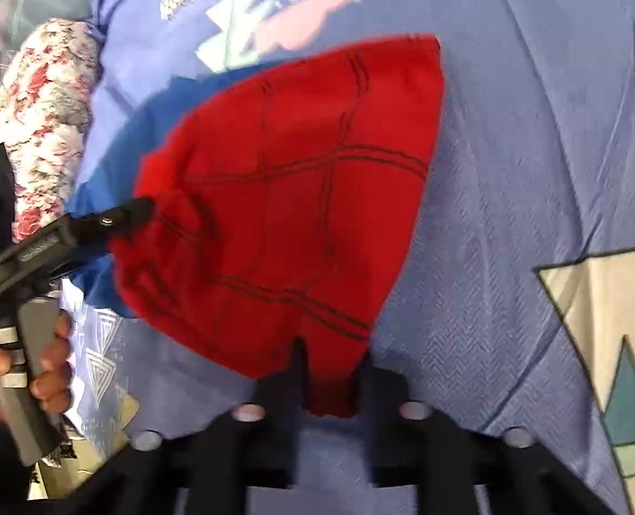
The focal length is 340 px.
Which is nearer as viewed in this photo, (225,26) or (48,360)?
(48,360)

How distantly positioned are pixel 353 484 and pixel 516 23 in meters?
0.226

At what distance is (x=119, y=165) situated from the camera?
0.271 metres

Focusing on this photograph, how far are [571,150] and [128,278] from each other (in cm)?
25.3

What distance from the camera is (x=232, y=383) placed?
189mm

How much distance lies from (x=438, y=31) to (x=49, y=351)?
0.960ft

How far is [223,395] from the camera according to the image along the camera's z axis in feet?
0.628

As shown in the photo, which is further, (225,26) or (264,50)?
(225,26)

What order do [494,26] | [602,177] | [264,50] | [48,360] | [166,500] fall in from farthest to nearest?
1. [264,50]
2. [48,360]
3. [494,26]
4. [602,177]
5. [166,500]

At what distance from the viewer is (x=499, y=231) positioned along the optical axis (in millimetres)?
117

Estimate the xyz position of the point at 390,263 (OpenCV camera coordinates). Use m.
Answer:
(0.027, 0.002, 0.124)

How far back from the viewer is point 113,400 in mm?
296

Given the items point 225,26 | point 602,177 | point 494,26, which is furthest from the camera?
point 225,26

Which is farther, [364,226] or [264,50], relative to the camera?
[264,50]

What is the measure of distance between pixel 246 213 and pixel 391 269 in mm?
81

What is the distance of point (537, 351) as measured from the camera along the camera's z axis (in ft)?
0.332

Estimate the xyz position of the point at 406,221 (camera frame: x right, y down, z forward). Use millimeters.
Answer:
(33, -13, 123)

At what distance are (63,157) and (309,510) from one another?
617 mm

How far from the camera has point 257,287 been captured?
161 millimetres

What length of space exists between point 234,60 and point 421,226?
8.14 inches

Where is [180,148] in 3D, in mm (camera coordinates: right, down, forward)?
(-83, -66, 189)

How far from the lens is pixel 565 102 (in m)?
0.101

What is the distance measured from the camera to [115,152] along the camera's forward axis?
0.273 meters
